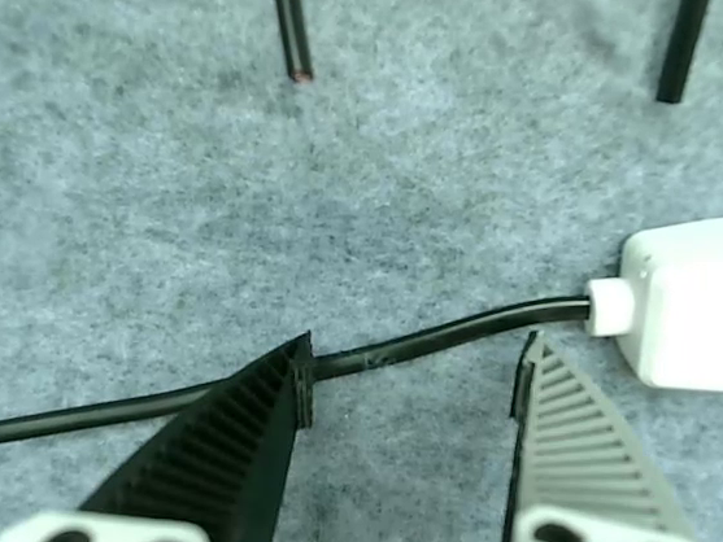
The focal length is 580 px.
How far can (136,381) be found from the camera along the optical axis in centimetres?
13.6

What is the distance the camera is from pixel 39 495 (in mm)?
148

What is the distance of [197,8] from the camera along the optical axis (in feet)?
0.354

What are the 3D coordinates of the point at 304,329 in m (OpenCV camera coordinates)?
(-0.013, 0.013, 0.133)

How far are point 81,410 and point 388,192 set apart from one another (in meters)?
0.089

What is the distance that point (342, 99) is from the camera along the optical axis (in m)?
0.115

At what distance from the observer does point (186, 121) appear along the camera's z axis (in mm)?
115

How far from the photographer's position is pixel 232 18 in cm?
10.9

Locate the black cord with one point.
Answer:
[447, 337]

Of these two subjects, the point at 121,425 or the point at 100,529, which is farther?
the point at 121,425

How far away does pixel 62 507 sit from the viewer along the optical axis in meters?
0.149

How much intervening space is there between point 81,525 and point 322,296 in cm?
6.8

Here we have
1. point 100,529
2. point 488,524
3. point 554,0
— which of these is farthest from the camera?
point 488,524

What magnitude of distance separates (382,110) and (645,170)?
56 millimetres

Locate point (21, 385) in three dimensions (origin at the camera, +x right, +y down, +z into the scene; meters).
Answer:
(-0.080, 0.027, 0.136)

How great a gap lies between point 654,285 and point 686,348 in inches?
0.56

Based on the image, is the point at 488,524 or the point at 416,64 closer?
the point at 416,64

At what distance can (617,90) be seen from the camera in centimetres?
11.7
